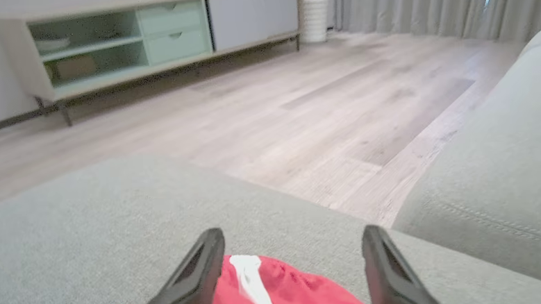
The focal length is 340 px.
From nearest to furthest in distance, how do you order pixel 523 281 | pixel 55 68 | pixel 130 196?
1. pixel 523 281
2. pixel 130 196
3. pixel 55 68

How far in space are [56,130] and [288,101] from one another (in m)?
1.179

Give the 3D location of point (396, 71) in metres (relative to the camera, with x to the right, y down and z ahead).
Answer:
(0.798, -0.502, 2.236)

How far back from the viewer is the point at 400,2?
3375 mm

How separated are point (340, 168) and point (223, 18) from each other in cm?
155.2

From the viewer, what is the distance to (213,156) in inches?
53.25

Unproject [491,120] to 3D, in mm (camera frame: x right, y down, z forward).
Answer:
(376, -55, 576)

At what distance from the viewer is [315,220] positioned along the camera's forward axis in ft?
1.125

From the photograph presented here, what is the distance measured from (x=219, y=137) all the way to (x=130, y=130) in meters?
0.477

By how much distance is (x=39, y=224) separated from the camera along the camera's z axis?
0.370 m

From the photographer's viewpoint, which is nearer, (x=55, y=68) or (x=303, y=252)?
(x=303, y=252)

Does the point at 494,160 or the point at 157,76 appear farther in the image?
the point at 157,76

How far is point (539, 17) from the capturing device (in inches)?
106.36

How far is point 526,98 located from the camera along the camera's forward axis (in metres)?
0.628

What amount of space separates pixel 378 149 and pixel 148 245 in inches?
43.53

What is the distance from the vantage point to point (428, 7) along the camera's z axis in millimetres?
3229

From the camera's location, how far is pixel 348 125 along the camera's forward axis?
1506 mm

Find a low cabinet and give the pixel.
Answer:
[141, 37]
